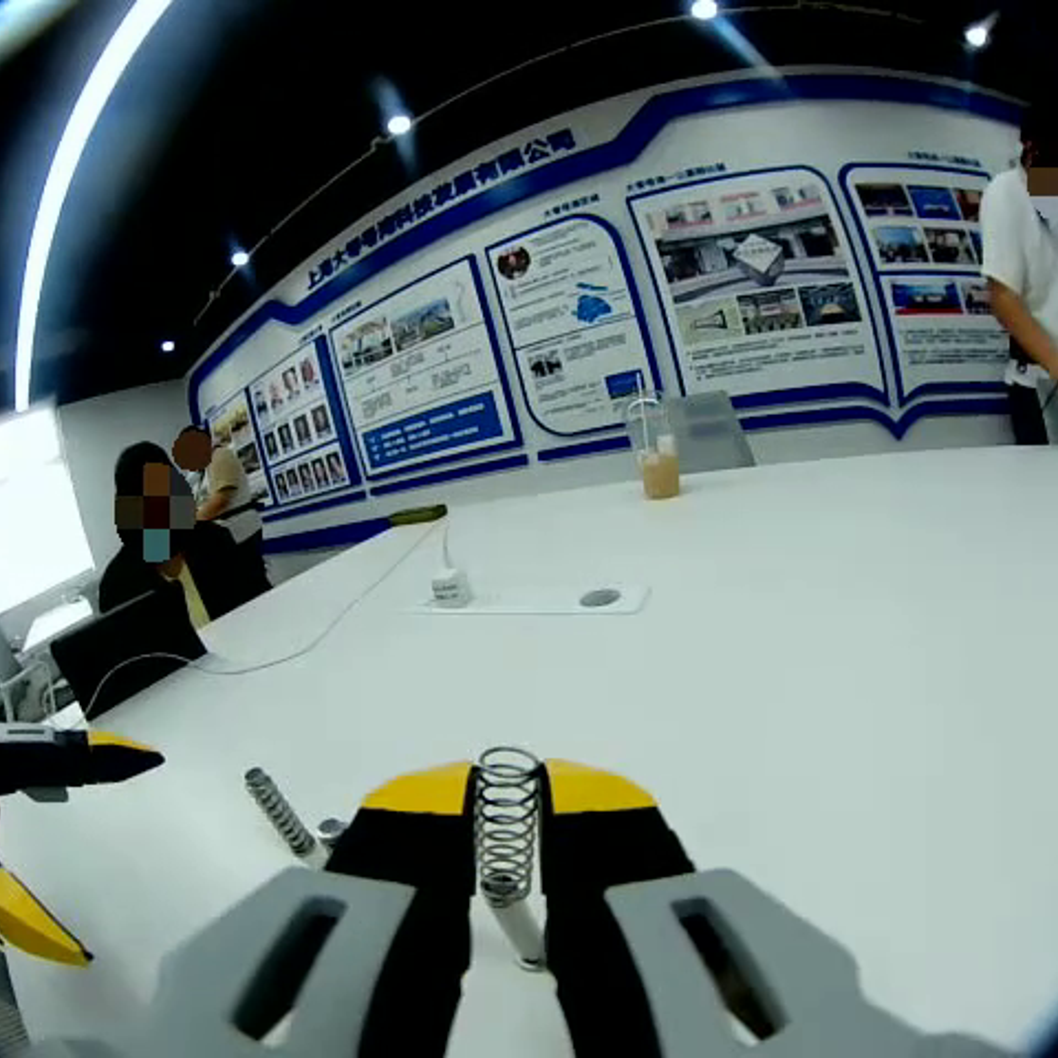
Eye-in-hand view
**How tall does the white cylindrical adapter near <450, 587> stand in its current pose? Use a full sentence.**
The white cylindrical adapter near <450, 587> rises 0.041 m from the table.

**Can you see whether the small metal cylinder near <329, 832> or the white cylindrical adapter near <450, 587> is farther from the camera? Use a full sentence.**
Looking at the small metal cylinder near <329, 832> and the white cylindrical adapter near <450, 587>, the one further back is the white cylindrical adapter.

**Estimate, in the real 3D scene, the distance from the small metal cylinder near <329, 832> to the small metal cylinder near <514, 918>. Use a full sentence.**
The distance from the small metal cylinder near <329, 832> to the small metal cylinder near <514, 918> is 0.082 m.

